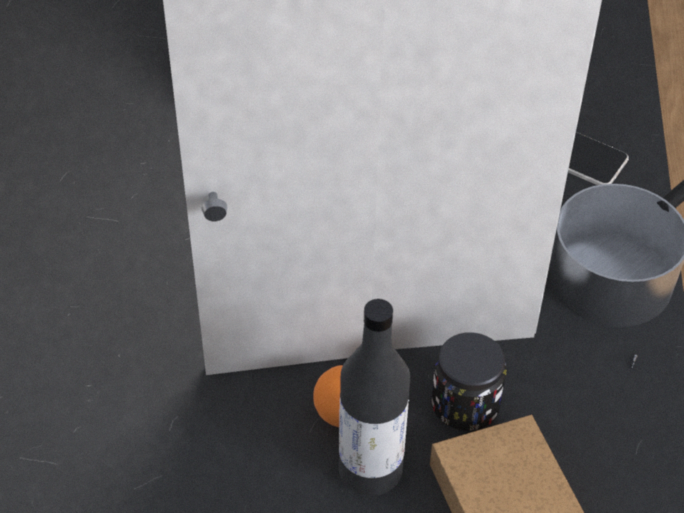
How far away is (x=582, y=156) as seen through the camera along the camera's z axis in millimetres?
1907

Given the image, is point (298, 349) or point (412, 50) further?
point (298, 349)

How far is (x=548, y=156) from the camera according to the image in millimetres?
1448

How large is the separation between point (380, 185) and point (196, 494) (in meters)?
0.426

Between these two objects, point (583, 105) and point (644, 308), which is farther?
point (583, 105)

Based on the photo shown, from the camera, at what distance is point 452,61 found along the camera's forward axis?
4.358ft

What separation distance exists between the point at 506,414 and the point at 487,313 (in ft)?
0.421

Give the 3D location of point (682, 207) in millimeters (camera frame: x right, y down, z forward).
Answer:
(771, -111, 2981)

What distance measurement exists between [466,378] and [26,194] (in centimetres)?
71.1

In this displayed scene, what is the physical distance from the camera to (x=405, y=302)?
5.296 feet

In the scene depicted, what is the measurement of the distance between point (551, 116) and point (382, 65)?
0.204 metres

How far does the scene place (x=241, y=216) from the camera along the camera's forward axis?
1443 millimetres

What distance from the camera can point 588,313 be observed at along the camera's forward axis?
1707mm

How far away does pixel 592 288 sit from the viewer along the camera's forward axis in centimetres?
166.9

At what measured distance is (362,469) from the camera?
150.3cm

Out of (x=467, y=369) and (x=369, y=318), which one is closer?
(x=369, y=318)

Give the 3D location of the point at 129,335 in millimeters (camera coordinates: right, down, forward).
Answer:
(-274, 102, 1694)
